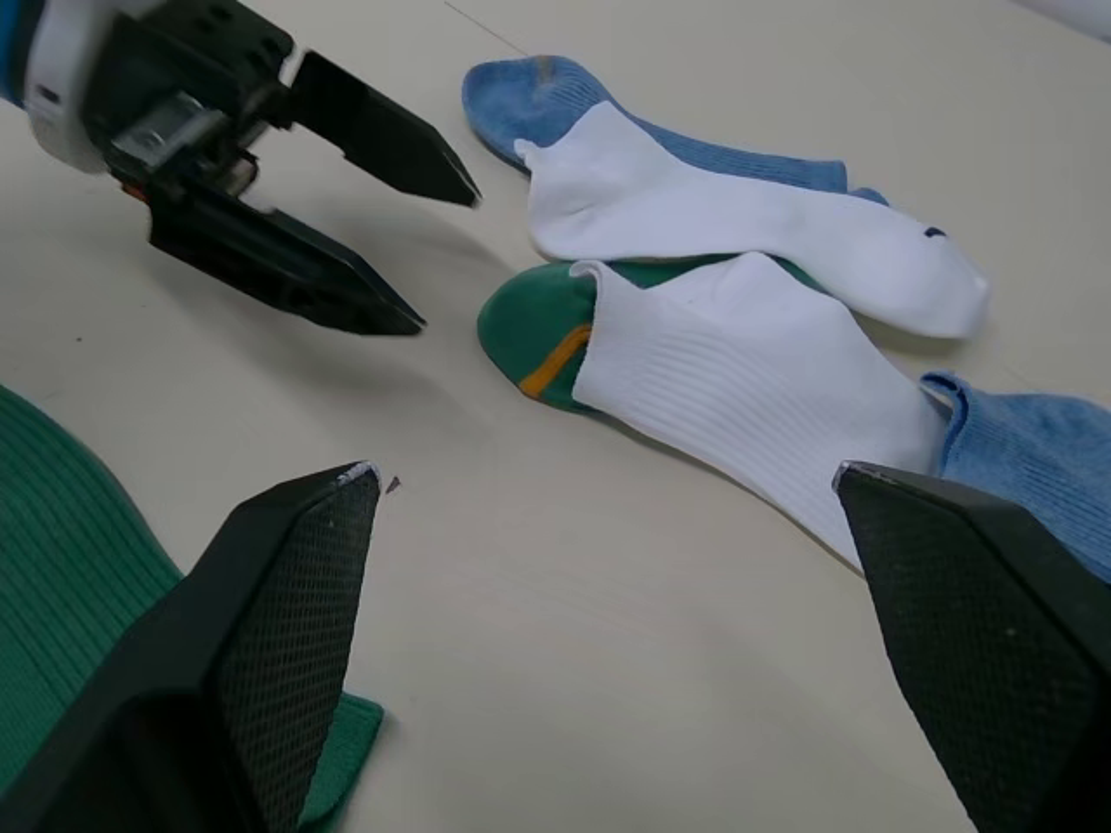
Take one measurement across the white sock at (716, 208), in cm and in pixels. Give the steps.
Physical size ≈ 18.6 cm
Edge pixels: (530, 169), (967, 261)
Size in pixels = sqrt((967 - 530)^2 + (261 - 169)^2) = 447 px
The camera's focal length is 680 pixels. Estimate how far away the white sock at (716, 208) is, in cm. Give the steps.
Depth = focal length * physical size / size in pixels = 680 * 18.6 / 447 = 28.3 cm
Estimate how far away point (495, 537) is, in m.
0.202
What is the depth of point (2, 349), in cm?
22.2
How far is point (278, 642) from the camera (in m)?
0.067
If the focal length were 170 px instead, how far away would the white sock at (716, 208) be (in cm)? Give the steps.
Depth = focal length * physical size / size in pixels = 170 * 18.6 / 447 = 7.1 cm
